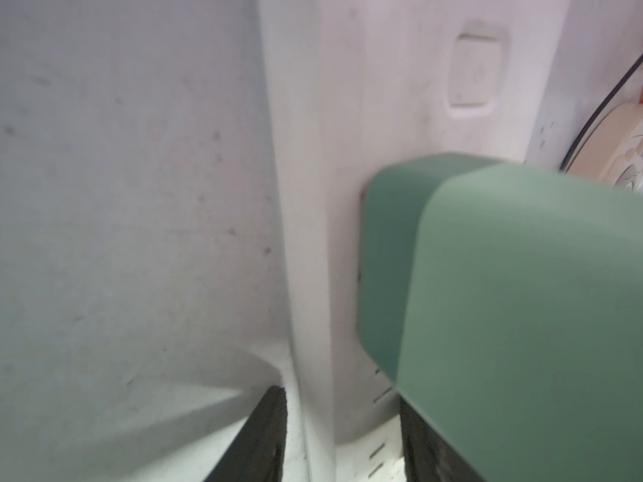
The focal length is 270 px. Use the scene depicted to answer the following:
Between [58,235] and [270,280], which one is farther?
[270,280]

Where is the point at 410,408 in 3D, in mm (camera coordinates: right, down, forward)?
(26, 45, 78)

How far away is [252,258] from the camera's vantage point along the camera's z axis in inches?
2.52

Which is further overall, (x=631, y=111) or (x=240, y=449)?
(x=631, y=111)

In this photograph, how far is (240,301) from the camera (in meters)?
0.07

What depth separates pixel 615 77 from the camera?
0.15 meters

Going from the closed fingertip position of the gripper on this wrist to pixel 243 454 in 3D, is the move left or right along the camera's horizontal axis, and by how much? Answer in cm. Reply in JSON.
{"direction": "left", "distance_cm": 2.0}

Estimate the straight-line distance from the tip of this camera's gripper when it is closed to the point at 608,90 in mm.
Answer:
222

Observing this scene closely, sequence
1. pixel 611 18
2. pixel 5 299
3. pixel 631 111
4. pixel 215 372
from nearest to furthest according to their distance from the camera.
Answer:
pixel 5 299
pixel 215 372
pixel 611 18
pixel 631 111

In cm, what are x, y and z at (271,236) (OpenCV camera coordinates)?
(-1.2, -0.1, 6.5)

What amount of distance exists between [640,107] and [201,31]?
0.27 m

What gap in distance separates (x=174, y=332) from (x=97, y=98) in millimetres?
44

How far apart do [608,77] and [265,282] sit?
218 millimetres

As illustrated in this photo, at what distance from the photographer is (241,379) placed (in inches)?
2.93

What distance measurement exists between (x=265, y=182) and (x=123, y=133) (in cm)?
2.6

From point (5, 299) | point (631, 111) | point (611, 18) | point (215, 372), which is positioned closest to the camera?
point (5, 299)

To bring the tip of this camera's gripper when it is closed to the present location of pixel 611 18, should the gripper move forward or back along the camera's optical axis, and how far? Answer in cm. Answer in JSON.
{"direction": "forward", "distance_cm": 3.3}

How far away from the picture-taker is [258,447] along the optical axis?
2.63 inches

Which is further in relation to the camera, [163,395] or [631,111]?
[631,111]

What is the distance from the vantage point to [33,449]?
58 millimetres

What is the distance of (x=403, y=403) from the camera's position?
84 millimetres

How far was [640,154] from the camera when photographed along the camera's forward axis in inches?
6.96

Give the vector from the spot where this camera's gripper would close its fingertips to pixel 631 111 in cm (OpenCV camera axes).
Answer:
(19.7, -12.8, 7.4)

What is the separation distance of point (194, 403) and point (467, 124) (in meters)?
0.09

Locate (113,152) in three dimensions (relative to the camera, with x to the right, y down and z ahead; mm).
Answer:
(-34, -14, 45)

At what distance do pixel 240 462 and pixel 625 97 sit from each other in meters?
0.28

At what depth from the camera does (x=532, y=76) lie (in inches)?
2.70
